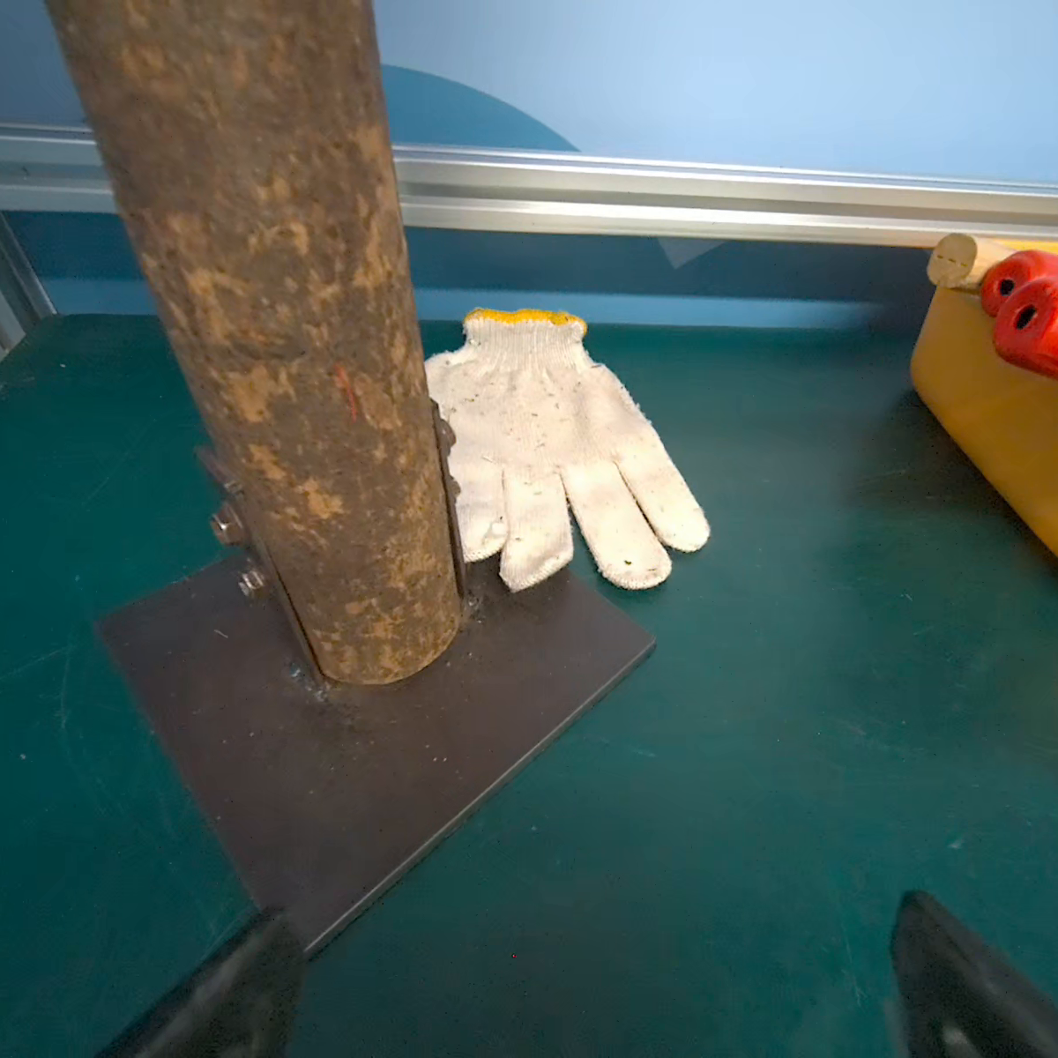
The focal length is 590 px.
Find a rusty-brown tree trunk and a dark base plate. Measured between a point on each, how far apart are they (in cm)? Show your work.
Rusty-brown tree trunk: pixel (234, 97), depth ≈ 9.0 cm
Dark base plate: pixel (333, 777), depth ≈ 17.3 cm
Difference in the image plane ≈ 12.5 cm
Depth difference = 17.3 - 9.0 = 8.3 cm
Distance = √(difference in the image plane² + depth difference²) = √(12.5² + 8.3²) = 15.0 cm
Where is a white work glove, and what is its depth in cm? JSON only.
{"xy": [557, 438], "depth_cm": 28.5}
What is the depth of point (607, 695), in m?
0.201
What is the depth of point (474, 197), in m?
0.308
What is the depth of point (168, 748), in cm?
17.6
